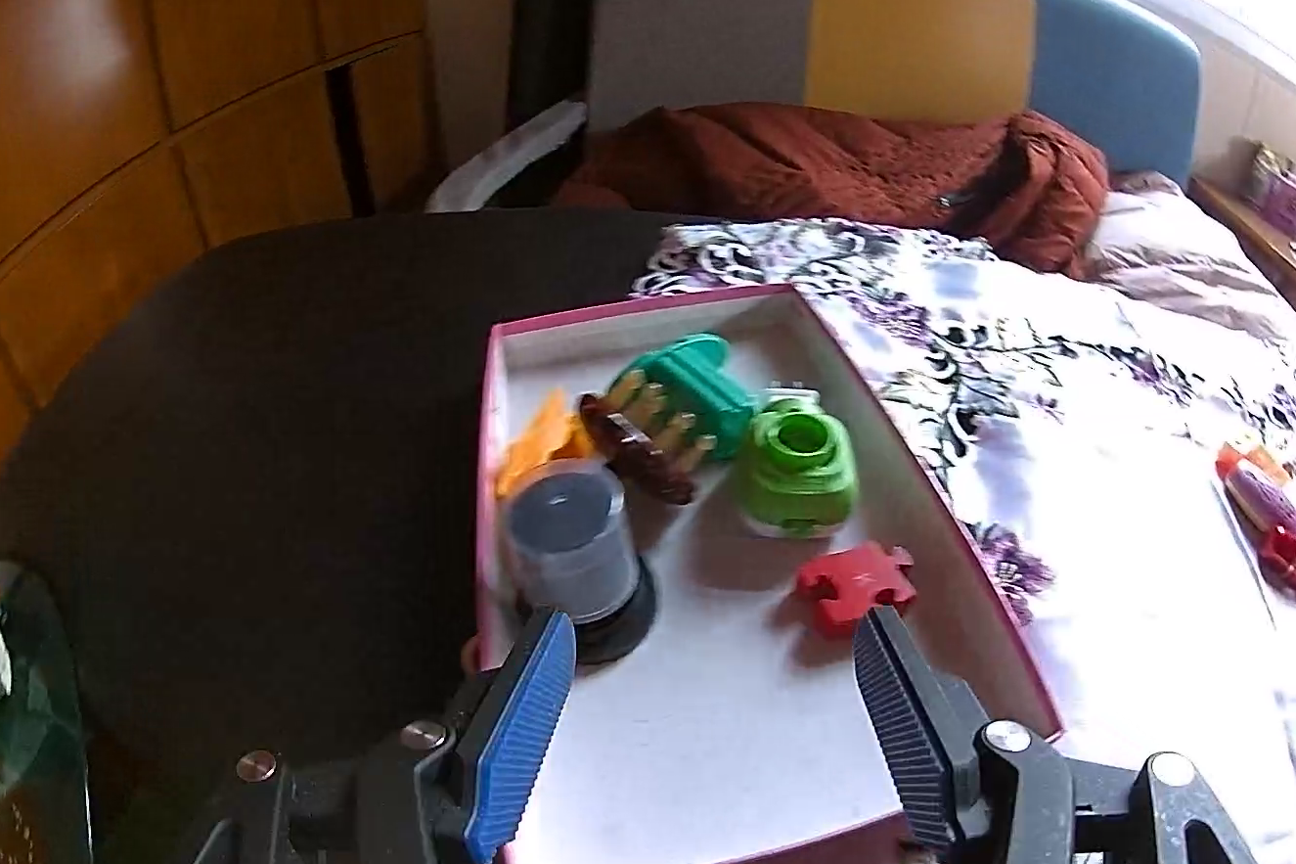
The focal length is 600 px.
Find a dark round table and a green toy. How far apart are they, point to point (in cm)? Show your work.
Dark round table: at (266, 381), depth: about 35.2 cm
Green toy: at (797, 471), depth: about 24.4 cm
Difference across the image: about 36.9 cm
Depth difference = 35.2 - 24.4 = 10.8 cm
Distance = sqrt(difference across the image^2 + depth difference^2) = sqrt(36.9^2 + 10.8^2) = 38.4 cm
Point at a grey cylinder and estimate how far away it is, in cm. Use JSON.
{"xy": [565, 540], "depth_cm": 18.7}
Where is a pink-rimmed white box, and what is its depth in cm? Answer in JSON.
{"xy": [747, 742], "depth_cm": 19.9}
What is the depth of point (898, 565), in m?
0.236
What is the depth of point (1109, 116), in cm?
75.4
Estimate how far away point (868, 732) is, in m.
0.201
